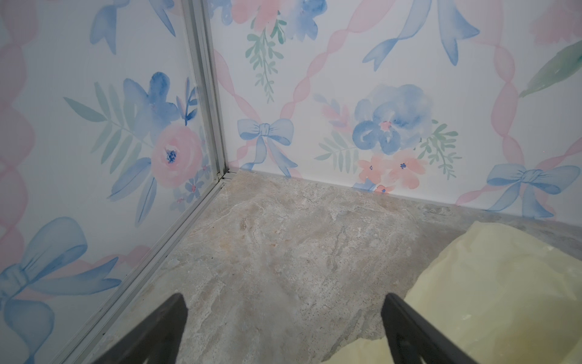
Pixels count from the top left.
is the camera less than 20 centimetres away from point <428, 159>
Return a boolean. false
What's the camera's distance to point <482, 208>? 46.3 centimetres
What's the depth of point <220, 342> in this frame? 23.0 centimetres
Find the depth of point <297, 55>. 39.4 centimetres
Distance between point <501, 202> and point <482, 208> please 3.4 centimetres
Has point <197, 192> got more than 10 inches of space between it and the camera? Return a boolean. true
